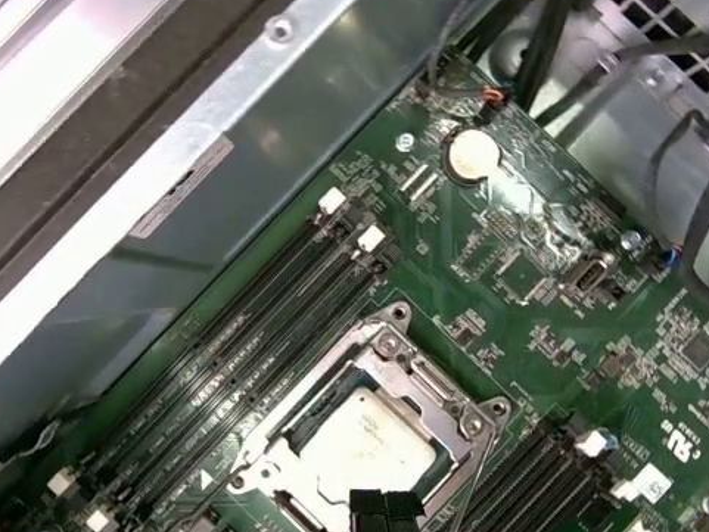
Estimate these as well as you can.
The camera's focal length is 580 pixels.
Give me the depth of the cpu cover at (442, 398). Tell me briefly. -> The cpu cover at (442, 398) sits about 23.1 centimeters away.
For this image, determine the depth of pixel (62, 264). Tell me briefly. -> Approximately 8.7 centimeters.
What's the 3D distance the cpu cover at (442, 398) to pixel (524, 58)? Tell me briefly. -> About 14.9 centimeters apart.
For this image, determine the depth of pixel (472, 168). Tell me briefly. -> It's about 23.5 centimeters away.
What's the 3D distance pixel (62, 264) to pixel (597, 67)? Tell me briefly. -> Around 24.5 centimeters.
Could you estimate how far pixel (524, 58) is from the camera? Tell me briefly. -> Close to 25.3 centimeters.
